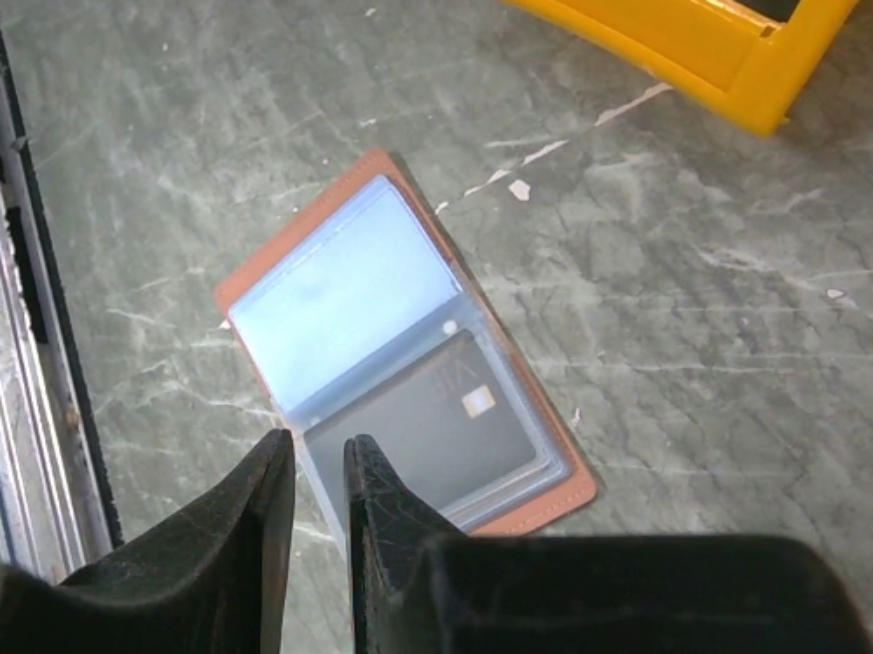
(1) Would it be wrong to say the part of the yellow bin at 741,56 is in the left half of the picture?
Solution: yes
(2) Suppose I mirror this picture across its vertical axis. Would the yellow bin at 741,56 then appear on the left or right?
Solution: left
